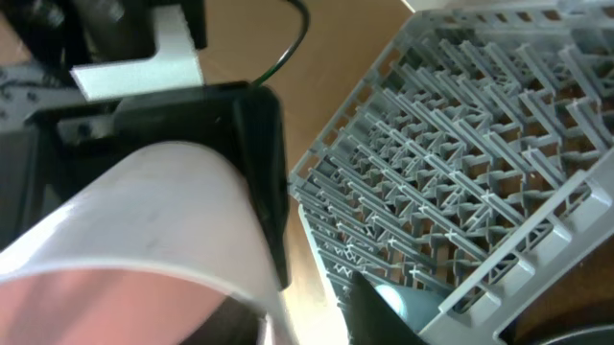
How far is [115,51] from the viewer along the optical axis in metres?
0.130

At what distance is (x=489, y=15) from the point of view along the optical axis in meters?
0.455

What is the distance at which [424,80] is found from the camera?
1.864 feet

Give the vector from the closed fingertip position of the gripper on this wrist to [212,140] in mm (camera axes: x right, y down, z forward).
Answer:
(-42, -49, 48)

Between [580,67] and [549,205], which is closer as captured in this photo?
[549,205]

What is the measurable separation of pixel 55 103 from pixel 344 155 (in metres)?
0.561

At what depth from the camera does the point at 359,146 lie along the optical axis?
66.5cm

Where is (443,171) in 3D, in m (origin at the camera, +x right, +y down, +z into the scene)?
(0.208, -0.001, 0.463)

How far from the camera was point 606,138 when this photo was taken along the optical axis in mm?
295

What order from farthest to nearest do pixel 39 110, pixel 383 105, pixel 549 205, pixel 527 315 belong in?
pixel 383 105 → pixel 527 315 → pixel 549 205 → pixel 39 110

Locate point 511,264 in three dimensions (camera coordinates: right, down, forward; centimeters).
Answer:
(18.2, 8.1, 27.0)

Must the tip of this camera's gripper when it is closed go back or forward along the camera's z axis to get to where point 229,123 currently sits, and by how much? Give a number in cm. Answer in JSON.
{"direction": "forward", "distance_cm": 4.6}

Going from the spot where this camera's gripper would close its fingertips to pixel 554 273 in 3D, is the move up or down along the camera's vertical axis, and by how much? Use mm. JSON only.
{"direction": "down", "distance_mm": 54}

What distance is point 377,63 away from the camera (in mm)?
649

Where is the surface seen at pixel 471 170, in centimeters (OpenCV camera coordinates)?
(23.5, -0.2, 43.5)

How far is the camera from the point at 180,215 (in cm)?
8.3

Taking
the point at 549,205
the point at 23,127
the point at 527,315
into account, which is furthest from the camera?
the point at 527,315

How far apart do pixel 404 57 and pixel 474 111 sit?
233 millimetres

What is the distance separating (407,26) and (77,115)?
65.1cm

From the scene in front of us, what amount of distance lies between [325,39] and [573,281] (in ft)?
2.353

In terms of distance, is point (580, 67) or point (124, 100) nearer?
point (124, 100)

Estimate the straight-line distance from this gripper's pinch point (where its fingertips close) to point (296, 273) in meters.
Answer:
0.604

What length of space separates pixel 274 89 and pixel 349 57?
22.0 centimetres

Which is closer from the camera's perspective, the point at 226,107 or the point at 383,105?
the point at 226,107

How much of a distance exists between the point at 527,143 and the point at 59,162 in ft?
1.476

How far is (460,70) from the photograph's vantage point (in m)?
0.562

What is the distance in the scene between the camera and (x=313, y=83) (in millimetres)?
847
